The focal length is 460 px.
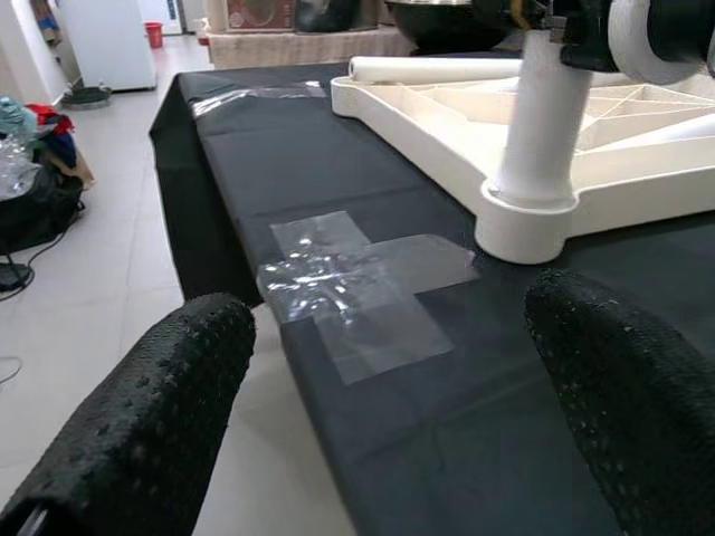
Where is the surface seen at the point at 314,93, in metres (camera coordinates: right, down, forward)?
(-0.062, -0.241, 0.607)

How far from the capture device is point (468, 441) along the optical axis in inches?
6.70

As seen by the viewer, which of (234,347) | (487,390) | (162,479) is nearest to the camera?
(162,479)

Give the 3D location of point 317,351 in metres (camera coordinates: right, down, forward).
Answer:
(-0.020, 0.036, 0.212)

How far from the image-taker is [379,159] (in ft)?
1.370

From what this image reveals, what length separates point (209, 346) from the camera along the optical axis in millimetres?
79

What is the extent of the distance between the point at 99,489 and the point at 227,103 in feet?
1.925

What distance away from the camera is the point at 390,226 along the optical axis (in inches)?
12.35

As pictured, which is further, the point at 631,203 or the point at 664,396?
the point at 631,203

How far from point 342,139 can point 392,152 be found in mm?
62

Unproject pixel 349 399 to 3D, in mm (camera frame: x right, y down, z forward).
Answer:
(-5, 52, 188)

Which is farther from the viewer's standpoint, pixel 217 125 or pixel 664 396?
pixel 217 125

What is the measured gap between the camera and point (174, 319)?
0.263 feet

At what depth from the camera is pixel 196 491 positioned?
0.236 ft

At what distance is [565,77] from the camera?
0.221 meters

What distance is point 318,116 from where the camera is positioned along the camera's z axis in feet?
1.723

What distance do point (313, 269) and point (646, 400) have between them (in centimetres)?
21.6

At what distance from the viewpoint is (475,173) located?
310 millimetres

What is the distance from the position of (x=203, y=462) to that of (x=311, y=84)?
2.137ft

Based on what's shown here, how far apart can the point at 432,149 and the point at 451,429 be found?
24.5 centimetres

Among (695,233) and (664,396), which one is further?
(695,233)

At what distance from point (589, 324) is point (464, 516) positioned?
97 millimetres

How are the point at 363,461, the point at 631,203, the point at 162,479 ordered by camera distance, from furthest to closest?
the point at 631,203 → the point at 363,461 → the point at 162,479
